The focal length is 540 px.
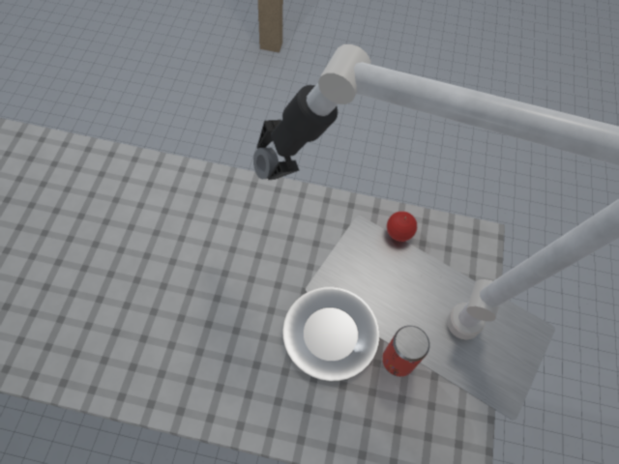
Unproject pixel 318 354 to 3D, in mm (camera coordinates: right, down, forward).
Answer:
(18, 240, 1054)

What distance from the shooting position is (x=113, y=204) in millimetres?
1196

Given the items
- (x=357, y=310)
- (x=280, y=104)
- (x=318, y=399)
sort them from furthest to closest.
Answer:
(x=280, y=104) → (x=357, y=310) → (x=318, y=399)

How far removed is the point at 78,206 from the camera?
119.0 cm

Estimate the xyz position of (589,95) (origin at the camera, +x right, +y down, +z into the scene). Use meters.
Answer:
(1.178, -0.576, 2.264)

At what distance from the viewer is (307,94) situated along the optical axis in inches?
30.23

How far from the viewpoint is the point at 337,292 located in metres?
1.106

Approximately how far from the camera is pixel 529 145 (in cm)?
212.1

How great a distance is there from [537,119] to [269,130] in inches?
16.42

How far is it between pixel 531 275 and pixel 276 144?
1.455 ft

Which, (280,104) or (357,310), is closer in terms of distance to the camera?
(357,310)

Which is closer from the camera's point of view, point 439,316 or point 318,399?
point 318,399

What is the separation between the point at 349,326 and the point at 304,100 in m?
0.504

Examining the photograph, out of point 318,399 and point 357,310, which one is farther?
point 357,310

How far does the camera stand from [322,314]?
1.092m

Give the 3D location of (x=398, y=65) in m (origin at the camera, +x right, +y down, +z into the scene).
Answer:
(0.381, -0.710, 2.291)

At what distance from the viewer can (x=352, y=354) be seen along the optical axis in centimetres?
105.5

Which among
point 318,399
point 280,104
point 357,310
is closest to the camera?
point 318,399

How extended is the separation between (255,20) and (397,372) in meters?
1.856

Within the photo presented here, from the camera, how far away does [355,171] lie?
79.58 inches

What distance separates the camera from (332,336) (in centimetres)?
107.2

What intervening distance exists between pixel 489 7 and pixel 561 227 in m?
1.164

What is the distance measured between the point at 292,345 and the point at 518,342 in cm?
45.8
